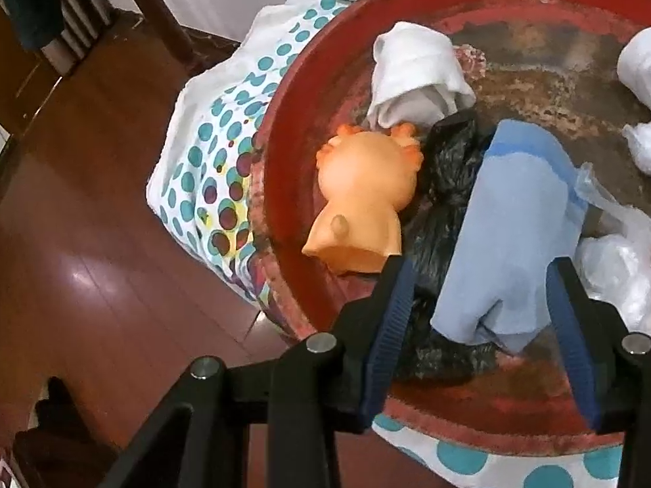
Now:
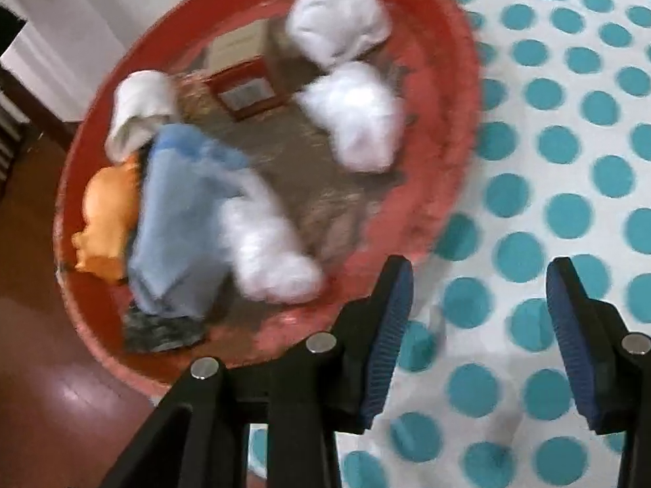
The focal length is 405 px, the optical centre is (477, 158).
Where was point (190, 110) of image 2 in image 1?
hidden
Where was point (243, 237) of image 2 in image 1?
[634, 282]
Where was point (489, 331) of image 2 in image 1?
out of view
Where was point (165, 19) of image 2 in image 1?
out of view
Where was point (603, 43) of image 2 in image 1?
out of view
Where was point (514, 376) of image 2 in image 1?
out of view
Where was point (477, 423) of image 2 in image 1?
out of view
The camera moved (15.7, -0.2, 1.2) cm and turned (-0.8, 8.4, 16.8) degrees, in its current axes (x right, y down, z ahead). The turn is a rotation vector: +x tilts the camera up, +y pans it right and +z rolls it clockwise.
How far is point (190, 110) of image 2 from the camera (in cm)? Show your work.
Match in image 1: hidden, so can't triangulate
Depth by eye ≈ 24.8 cm
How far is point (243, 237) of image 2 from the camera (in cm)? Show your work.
Match in image 1: (634, 282)
Lens distortion: too large to triangulate
Depth by eye ≈ 15.3 cm
